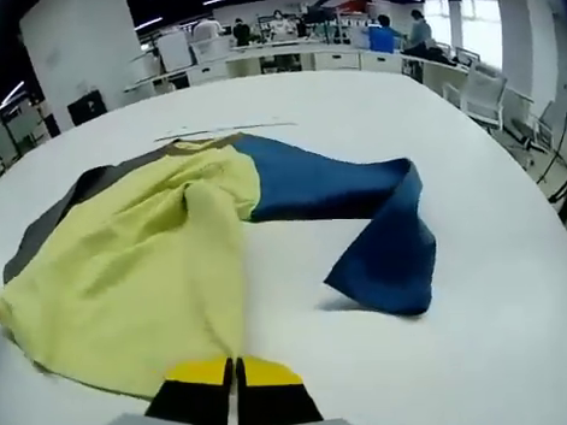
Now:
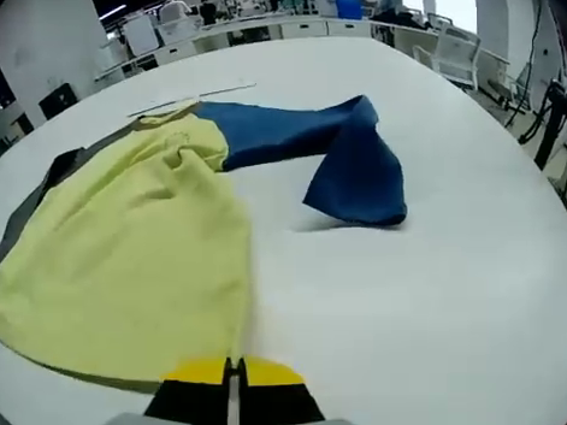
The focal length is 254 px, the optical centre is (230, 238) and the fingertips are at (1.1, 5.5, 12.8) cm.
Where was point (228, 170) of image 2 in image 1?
[256, 221]
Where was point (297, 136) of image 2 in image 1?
[338, 196]
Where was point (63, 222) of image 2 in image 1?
[85, 239]
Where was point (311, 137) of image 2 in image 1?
[352, 198]
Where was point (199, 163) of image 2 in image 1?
[227, 205]
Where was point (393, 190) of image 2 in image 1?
[422, 275]
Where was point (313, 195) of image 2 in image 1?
[338, 274]
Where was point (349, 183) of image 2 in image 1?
[378, 264]
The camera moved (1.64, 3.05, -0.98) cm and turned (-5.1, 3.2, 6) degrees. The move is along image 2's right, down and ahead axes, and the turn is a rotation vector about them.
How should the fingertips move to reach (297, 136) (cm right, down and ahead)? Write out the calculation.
In image 1: (338, 196)
Lens distortion: too large to triangulate
Estimated depth ~ 23.8 cm
Right of the camera ~ 6.9 cm
Down from the camera ~ -10.4 cm
From the fingertips = (right, down, depth) - fingertips = (6.9, -10.4, 23.8) - (1.1, 5.5, 12.8) = (5.8, -15.9, 11.0) cm
Between the fingers? no
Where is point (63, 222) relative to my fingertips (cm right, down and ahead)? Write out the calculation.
In image 1: (85, 239)
Lens distortion: too large to triangulate
Estimated depth ~ 26.3 cm
Right of the camera ~ -20.6 cm
Down from the camera ~ -2.0 cm
From the fingertips = (right, down, depth) - fingertips = (-20.6, -2.0, 26.3) - (1.1, 5.5, 12.8) = (-21.7, -7.5, 13.5) cm
Between the fingers? no
